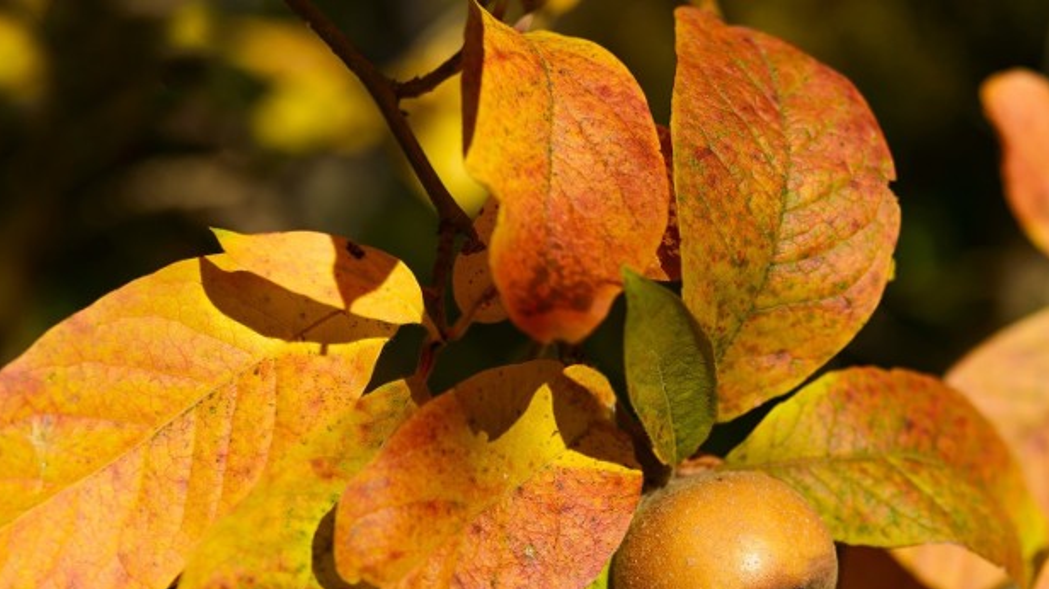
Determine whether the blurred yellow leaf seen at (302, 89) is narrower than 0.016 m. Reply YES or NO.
NO
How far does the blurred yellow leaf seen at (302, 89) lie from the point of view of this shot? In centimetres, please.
71.5 cm
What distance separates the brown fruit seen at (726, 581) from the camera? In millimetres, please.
340 mm
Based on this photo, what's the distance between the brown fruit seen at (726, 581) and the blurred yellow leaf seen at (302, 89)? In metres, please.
0.419 m
